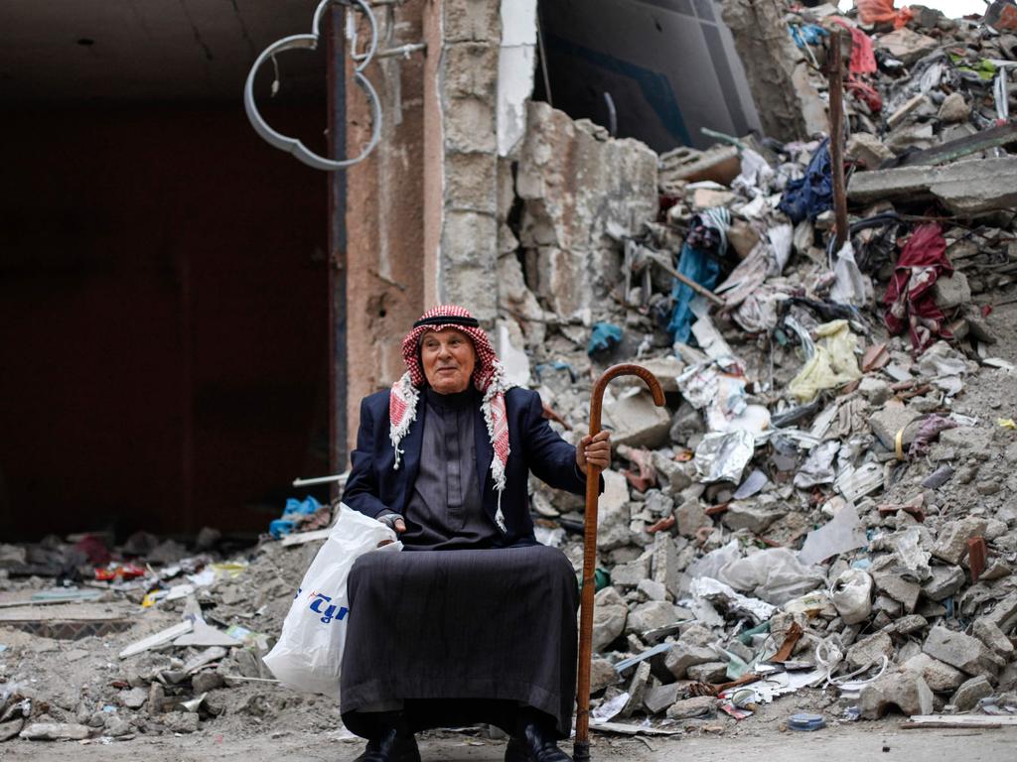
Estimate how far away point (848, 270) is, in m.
6.312
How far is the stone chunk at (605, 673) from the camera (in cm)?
443.8
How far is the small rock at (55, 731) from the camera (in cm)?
443.0
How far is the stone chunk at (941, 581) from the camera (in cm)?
439.8
